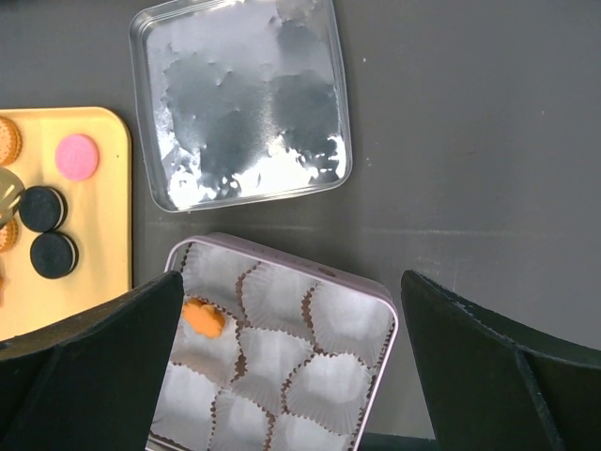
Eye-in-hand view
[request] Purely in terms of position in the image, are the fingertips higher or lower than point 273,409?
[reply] In the image, the fingertips appear higher than point 273,409.
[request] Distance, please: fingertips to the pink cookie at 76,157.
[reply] I estimate 305 millimetres.
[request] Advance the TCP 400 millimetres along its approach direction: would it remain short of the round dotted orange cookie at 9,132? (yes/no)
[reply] No
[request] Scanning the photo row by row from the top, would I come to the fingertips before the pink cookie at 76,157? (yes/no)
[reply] No.
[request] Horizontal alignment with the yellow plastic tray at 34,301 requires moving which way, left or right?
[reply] Left, as far as I can tell.
